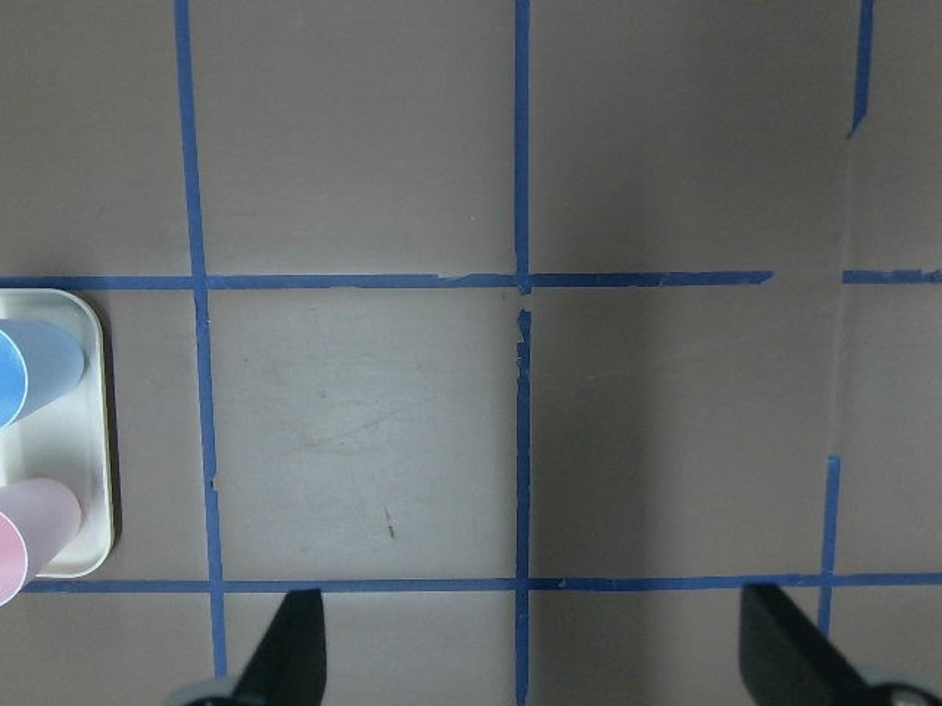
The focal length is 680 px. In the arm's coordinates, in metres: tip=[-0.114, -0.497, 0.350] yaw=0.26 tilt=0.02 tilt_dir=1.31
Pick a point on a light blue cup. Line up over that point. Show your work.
Light blue cup: pixel (40, 356)
Where the gripper would land: (490, 387)
Gap right in the image: about -0.296 m
Gap up in the image: about 0.037 m
Image right, in the arm's axes = (cos(yaw), sin(yaw)) = (cos(0.26), sin(0.26)) = (0.966, 0.257)
Image up, in the arm's axes = (-sin(yaw), cos(yaw)) = (-0.257, 0.966)
Move = gap right * image right + gap up * image up = -0.296 * (0.966, 0.257) + 0.037 * (-0.257, 0.966) = (-0.295, -0.040) m
Goal = tip + move = (-0.114, -0.497) + (-0.295, -0.040) = (-0.409, -0.537) m
Length of the move = sqrt((-0.295)^2 + (-0.040)^2) = 0.298 m
Lined up to begin with (within 0.02 m)? 0.298 >= 0.02, so no
